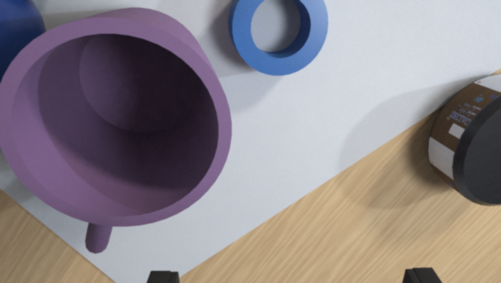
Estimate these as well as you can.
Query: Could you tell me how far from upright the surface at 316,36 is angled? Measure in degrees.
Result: 90
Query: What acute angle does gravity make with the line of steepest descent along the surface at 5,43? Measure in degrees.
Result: 40
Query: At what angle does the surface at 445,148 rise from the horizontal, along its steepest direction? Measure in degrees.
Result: 90
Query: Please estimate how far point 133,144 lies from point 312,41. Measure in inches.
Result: 4
